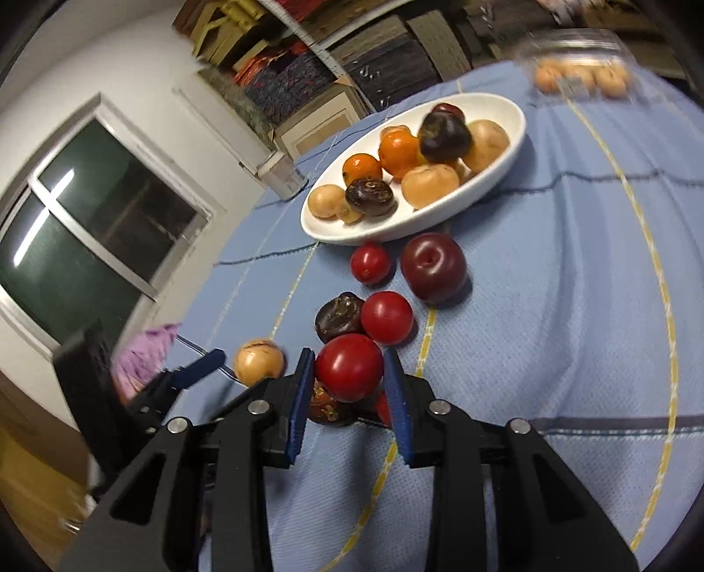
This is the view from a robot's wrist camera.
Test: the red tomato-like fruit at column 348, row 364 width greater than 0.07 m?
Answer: No.
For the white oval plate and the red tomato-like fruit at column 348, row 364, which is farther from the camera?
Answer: white oval plate
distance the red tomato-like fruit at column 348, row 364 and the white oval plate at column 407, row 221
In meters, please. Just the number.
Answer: 0.101
